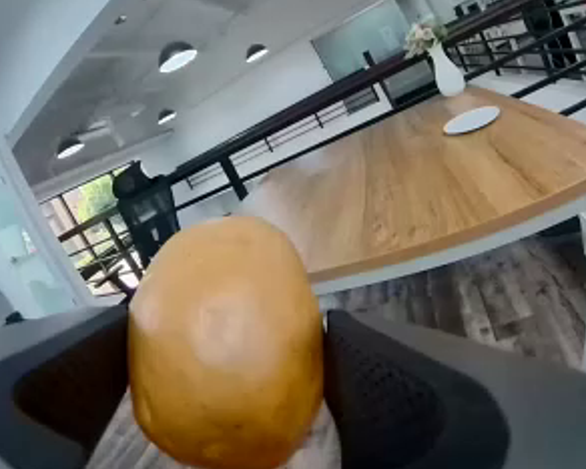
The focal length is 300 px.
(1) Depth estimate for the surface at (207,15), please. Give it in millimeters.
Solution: Looks like 4917 mm.
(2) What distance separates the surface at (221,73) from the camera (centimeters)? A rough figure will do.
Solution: It's about 640 cm away.
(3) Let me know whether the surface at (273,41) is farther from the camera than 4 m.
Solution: Yes.
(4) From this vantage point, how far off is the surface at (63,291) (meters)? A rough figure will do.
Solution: Estimated at 2.64 m.
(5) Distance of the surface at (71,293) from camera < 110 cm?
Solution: No.
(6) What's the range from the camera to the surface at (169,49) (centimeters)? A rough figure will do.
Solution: Close to 297 cm.
